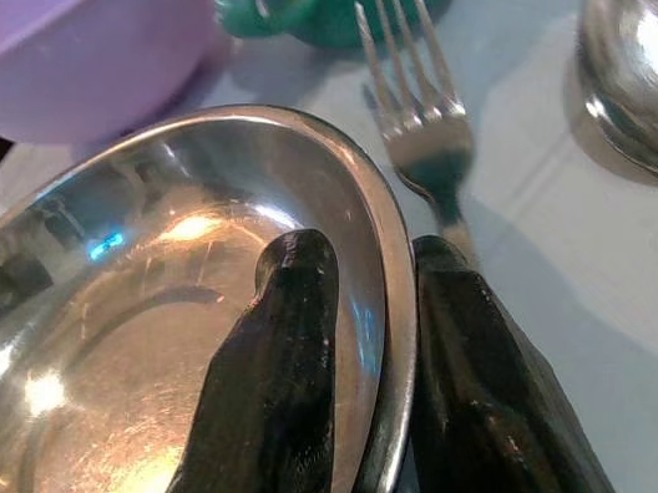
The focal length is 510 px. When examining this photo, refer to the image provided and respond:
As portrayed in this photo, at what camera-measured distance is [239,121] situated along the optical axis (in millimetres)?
139

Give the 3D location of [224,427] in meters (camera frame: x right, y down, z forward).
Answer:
(-0.012, 0.021, 0.060)

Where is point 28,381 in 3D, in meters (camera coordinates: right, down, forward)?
(-0.095, 0.043, 0.161)

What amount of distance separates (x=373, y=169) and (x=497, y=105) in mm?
56

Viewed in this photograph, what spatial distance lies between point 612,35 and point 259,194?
10.1 centimetres

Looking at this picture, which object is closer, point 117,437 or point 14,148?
point 117,437

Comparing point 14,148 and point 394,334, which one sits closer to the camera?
point 394,334

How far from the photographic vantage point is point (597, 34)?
0.12 m

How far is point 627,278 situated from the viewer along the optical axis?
102 millimetres

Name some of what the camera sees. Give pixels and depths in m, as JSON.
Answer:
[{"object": "fork", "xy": [423, 133], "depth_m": 0.140}, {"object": "spoon", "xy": [648, 52], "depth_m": 0.111}]

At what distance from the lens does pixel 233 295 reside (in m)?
0.15

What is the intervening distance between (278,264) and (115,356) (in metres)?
0.09

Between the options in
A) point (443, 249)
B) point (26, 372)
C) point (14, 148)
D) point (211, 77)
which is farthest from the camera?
point (14, 148)

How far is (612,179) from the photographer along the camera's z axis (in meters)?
0.12

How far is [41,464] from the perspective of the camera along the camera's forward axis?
141mm

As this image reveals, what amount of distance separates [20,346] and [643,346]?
175mm

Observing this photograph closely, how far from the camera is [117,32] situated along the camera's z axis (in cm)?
16.6

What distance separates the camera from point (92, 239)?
17.3cm
